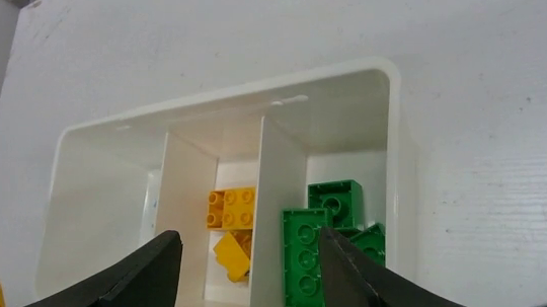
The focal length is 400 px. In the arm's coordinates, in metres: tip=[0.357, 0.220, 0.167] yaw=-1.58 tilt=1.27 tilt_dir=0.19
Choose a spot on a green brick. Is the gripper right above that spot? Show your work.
Green brick: pixel (300, 223)
Spot straight below the gripper: (374, 274)
Offset right in the image ~ -0.030 m
Offset up in the image ~ 0.030 m
Image right, in the arm's axes = (cos(yaw), sin(yaw)) = (cos(-1.58), sin(-1.58)) = (-0.009, -1.000)
Image up, in the arm's axes = (-sin(yaw), cos(yaw)) = (1.000, -0.009)
Move = offset right * image right + offset up * image up = -0.030 * (-0.009, -1.000) + 0.030 * (1.000, -0.009) = (0.030, 0.030) m
New position = tip + move = (0.357, 0.220) + (0.030, 0.030) = (0.387, 0.250) m
Length of the move = sqrt(0.030**2 + 0.030**2) = 0.042 m
Lined up (within 0.02 m)? 0.042 >= 0.02, so no
